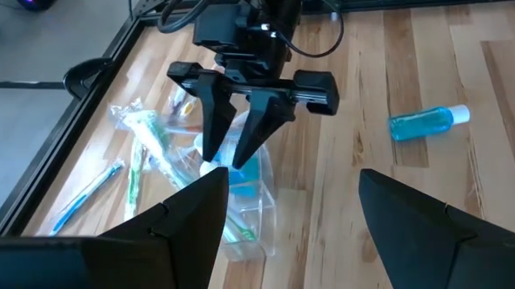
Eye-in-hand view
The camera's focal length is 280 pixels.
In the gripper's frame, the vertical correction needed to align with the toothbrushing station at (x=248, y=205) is 0.128 m down.
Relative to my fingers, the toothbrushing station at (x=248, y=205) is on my left.
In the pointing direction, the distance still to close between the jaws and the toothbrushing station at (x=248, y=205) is 0.177 m.
